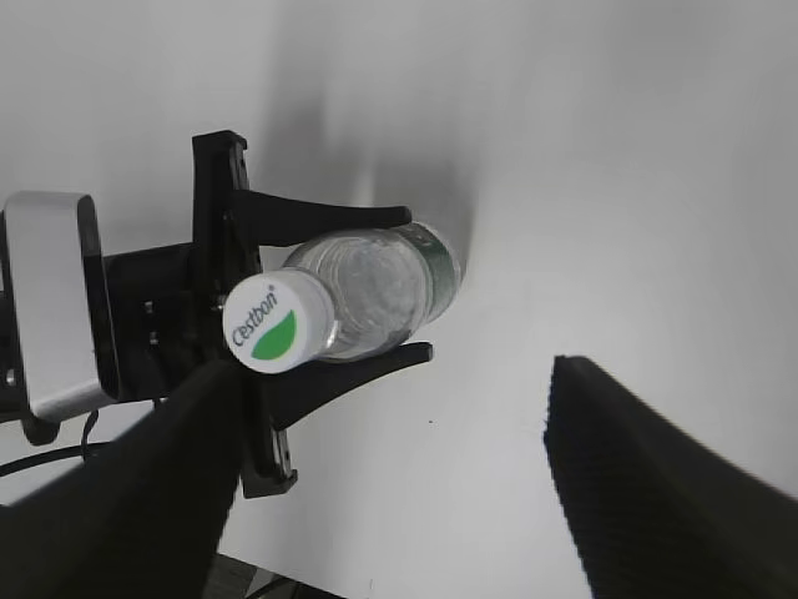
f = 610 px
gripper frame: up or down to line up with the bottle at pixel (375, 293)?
down
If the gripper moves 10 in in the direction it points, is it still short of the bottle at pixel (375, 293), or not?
no
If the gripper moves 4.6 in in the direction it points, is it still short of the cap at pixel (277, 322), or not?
no
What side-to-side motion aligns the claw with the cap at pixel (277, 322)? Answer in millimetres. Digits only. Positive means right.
-36
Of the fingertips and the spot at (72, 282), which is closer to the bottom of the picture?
the fingertips
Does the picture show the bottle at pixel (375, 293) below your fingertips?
no
